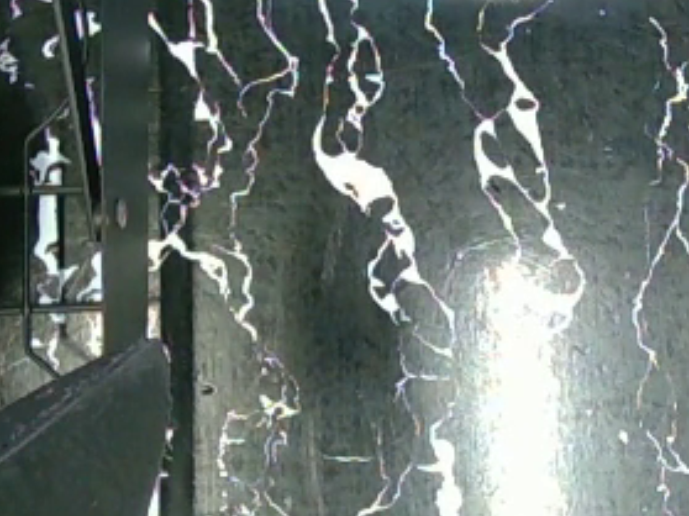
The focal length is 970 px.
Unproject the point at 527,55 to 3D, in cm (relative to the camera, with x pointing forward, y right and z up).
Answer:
(33.1, 6.4, 7.1)

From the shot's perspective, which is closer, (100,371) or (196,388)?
(100,371)

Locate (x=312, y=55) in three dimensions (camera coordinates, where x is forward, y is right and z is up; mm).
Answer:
(329, -10, 69)

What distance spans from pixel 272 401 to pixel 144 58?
4.62 inches

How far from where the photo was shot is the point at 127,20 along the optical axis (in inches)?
11.19

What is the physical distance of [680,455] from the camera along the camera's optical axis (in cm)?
32.9

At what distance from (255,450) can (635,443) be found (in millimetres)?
131

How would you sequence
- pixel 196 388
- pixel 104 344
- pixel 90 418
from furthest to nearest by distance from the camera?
1. pixel 196 388
2. pixel 104 344
3. pixel 90 418

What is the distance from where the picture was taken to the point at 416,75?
33.0cm

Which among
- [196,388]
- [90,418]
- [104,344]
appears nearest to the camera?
[90,418]

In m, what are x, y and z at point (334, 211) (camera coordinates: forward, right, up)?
(0.328, -0.003, 0.016)

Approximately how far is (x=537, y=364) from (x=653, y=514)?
0.068 metres

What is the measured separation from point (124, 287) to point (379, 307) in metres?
0.086

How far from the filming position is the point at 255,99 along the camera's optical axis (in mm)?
329

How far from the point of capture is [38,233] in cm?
32.4

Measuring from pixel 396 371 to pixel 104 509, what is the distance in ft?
0.681

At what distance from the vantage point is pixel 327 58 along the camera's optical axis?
32.9 centimetres

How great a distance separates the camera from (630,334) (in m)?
0.330

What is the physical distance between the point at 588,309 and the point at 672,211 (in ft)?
0.153

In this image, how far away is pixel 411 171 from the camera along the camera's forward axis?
32.9cm

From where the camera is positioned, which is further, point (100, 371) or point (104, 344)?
point (104, 344)

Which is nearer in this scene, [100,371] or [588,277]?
[100,371]

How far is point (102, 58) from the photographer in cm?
25.8
